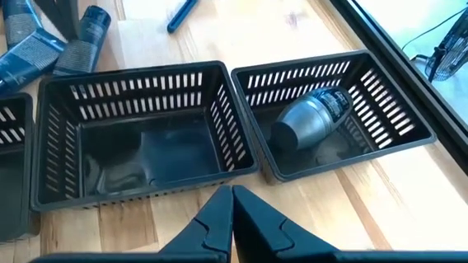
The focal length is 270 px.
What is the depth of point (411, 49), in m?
1.737
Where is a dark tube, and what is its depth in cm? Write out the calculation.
Pixel: (27, 61)
Edges: (6, 52), (30, 82)
Span in pixels = √((30 - 6)² + (82 - 52)²) = 38 px
Real span ≈ 3.6 cm
Depth = focal length × real span / span in pixels = 270 × 3.6 / 38 = 25.6 cm
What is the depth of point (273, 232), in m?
0.066
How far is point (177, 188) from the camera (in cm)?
18.4
